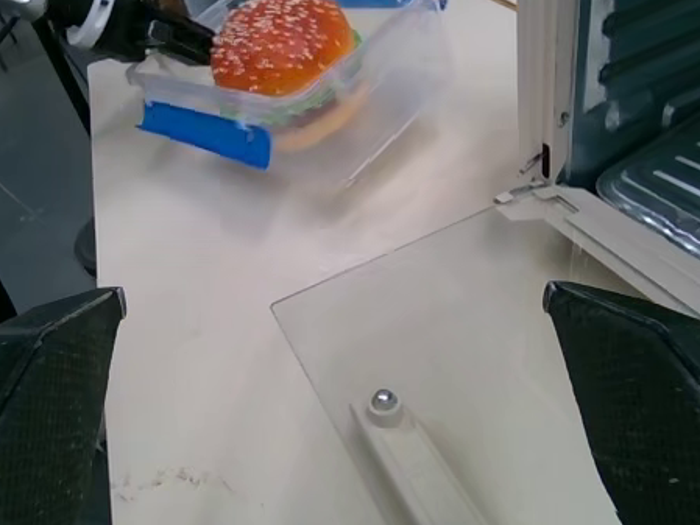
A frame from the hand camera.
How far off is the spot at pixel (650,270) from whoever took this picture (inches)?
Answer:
9.9 inches
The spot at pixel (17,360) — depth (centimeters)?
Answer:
6.6 centimeters
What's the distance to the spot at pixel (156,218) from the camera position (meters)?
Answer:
0.400 meters
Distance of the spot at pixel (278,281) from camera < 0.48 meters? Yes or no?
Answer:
yes
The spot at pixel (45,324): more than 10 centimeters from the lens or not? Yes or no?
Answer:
no
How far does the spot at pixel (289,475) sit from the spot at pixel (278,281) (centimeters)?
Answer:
12.0 centimeters
